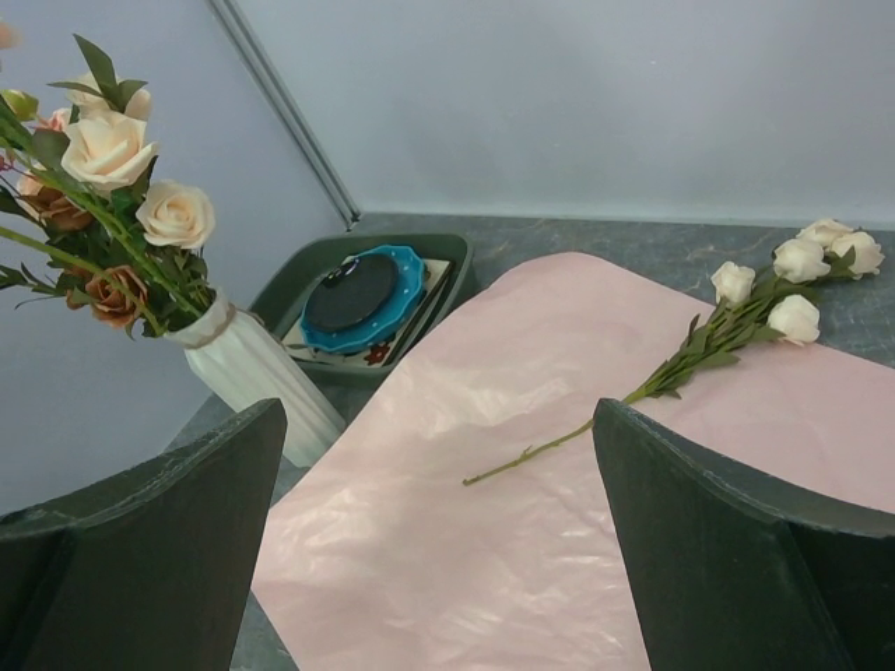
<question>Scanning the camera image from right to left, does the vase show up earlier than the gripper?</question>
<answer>No.</answer>
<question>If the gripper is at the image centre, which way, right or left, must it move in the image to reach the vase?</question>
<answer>Left.</answer>
